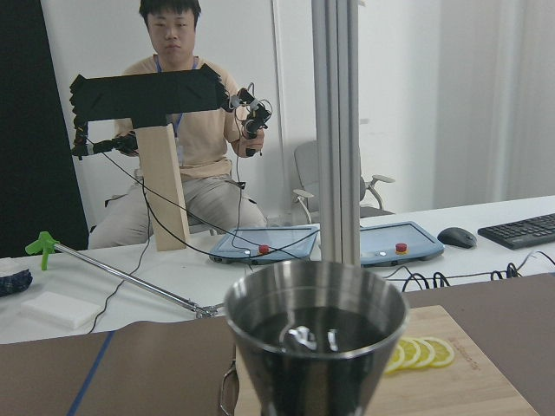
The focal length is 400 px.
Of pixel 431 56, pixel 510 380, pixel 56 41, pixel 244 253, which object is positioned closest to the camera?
pixel 510 380

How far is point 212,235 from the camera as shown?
1.393 meters

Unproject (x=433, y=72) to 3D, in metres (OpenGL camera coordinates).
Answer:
(0.987, 0.879, -2.566)

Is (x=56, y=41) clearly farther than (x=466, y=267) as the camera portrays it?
Yes

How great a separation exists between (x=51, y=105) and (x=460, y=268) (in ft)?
7.254

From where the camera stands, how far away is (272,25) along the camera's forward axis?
2325 mm

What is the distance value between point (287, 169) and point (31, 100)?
1500 mm

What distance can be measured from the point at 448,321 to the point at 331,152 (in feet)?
1.015

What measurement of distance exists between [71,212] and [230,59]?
1.303 metres

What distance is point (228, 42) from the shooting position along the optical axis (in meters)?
2.321

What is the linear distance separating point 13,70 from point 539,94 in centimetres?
281.4

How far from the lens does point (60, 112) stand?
7.339 ft

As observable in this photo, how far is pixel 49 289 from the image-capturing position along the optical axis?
109.2 centimetres

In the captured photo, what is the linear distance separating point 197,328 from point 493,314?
1.576 feet

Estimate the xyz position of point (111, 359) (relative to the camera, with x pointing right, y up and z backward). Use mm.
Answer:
(-255, -228, -616)

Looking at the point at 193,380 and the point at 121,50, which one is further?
the point at 121,50

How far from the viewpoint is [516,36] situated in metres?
2.192

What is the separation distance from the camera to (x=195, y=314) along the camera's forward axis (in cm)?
91.0

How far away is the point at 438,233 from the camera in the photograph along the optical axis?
123.1 centimetres

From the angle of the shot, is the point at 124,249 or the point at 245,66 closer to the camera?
the point at 124,249

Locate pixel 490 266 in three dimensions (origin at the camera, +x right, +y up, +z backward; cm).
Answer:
(53.2, -14.1, -101.0)

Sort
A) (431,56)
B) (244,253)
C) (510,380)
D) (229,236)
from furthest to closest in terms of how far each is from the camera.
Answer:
1. (431,56)
2. (229,236)
3. (244,253)
4. (510,380)

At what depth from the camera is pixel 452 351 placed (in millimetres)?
537
